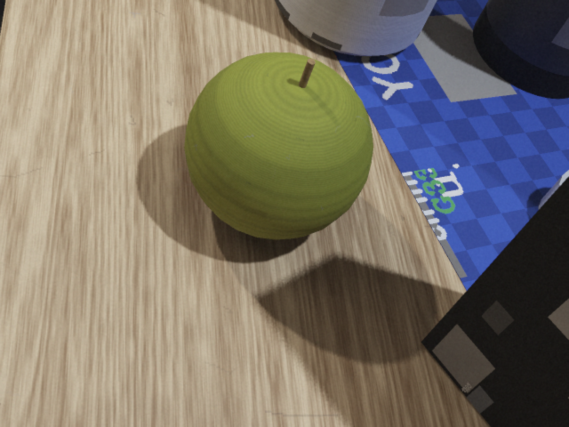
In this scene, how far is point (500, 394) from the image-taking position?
0.781 ft

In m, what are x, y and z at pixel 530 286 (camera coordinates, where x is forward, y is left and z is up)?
(0.211, -0.069, -0.021)

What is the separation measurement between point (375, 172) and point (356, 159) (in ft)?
0.219

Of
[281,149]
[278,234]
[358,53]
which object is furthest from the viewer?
[358,53]

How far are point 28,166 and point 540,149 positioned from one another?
0.216 metres

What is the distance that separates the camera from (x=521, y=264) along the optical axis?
0.690 feet

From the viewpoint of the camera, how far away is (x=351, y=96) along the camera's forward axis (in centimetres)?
24.4

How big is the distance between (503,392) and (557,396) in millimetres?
21

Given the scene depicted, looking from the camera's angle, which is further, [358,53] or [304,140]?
[358,53]

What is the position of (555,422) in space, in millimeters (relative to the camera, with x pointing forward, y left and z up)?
(223, -80, -62)

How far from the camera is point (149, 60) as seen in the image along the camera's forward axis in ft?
1.008

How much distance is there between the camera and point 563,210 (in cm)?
19.2

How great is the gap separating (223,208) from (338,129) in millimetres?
44

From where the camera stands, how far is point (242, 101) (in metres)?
0.230

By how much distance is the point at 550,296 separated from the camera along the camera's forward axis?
0.677ft

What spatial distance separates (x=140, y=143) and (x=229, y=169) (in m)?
0.063

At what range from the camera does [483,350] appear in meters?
0.236

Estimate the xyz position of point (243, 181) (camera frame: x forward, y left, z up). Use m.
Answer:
(0.230, 0.013, 0.010)

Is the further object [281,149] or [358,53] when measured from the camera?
[358,53]

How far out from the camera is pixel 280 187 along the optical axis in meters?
0.229

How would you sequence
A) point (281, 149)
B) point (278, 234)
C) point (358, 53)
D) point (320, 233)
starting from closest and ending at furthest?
point (281, 149)
point (278, 234)
point (320, 233)
point (358, 53)
